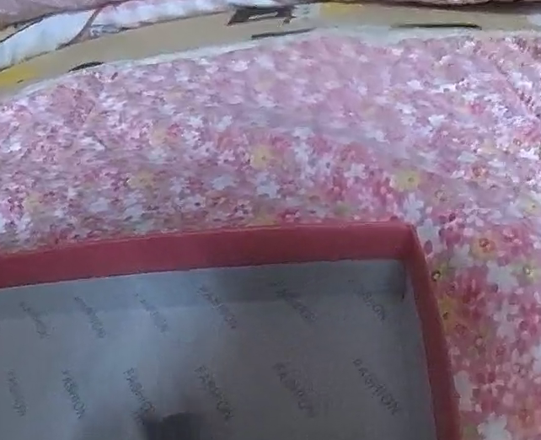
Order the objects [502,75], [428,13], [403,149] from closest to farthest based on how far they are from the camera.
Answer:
[403,149]
[502,75]
[428,13]

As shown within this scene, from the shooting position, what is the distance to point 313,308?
7.25 inches

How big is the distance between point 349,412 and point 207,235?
0.075 metres

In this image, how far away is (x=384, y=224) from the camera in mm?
166

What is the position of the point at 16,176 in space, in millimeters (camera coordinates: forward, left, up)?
(317, 166, 35)

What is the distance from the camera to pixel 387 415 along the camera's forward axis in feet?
0.499

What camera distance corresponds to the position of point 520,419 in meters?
0.139

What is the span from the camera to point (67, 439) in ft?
0.519

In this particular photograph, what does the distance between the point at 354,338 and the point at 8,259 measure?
0.136 meters

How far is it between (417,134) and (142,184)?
6.27 inches

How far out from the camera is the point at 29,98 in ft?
1.413

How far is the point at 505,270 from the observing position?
168mm

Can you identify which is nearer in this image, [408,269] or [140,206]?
[408,269]

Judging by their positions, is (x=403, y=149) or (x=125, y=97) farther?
(x=125, y=97)

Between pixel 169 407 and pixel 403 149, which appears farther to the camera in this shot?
pixel 403 149

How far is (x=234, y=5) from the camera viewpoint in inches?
24.68

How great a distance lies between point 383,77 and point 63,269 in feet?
0.873

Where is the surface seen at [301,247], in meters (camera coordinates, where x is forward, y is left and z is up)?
(0.175, -0.010, -0.009)

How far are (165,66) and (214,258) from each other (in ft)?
1.002

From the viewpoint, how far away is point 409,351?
0.167 m

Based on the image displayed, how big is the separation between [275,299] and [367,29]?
1.134 feet

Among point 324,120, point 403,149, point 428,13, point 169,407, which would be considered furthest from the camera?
point 428,13

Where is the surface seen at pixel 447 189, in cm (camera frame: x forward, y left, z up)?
(20.6, -7.3, 1.5)
